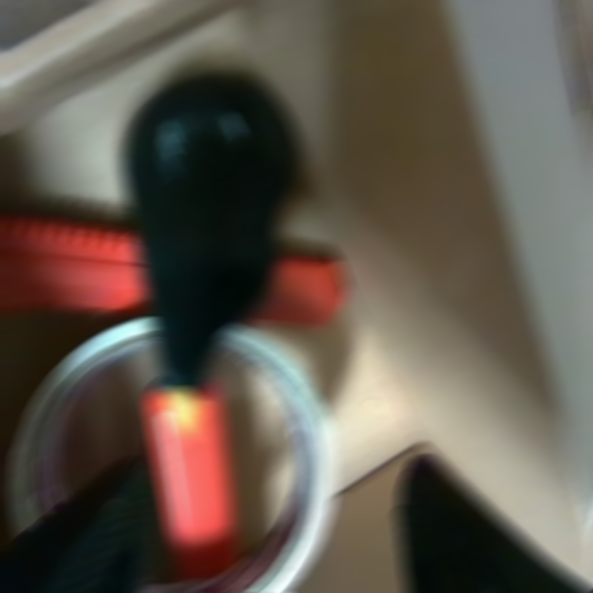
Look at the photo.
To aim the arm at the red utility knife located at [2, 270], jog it 7.5 centimeters to the left and 1.3 centimeters up.
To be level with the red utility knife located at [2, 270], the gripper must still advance 6.7 centimeters.
